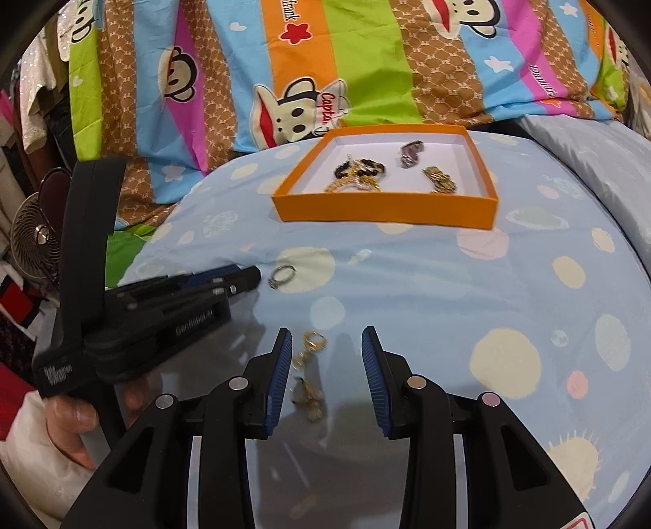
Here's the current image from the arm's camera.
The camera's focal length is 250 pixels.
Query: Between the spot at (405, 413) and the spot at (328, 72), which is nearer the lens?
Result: spot at (405, 413)
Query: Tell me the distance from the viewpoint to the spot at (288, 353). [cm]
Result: 11
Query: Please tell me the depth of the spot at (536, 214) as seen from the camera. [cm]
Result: 18
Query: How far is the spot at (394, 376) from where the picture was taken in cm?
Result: 8
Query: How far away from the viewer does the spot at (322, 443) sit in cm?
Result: 11
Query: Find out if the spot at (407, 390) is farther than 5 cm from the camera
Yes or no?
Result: yes
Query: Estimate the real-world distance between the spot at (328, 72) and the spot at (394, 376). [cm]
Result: 53
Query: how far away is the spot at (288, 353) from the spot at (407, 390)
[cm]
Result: 6
